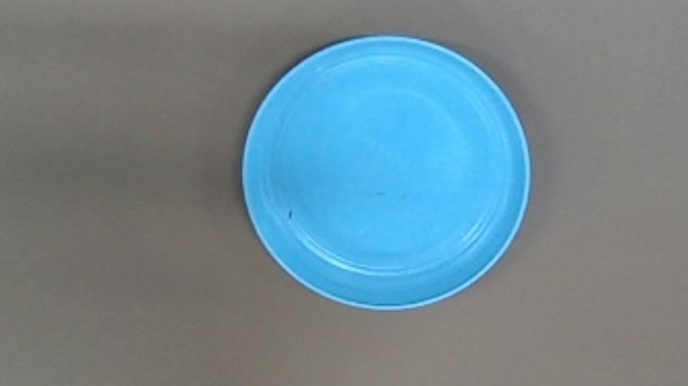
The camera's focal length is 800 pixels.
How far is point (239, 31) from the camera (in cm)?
54.8
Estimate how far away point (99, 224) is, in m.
0.593
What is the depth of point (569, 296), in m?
0.592
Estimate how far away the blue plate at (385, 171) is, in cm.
55.0
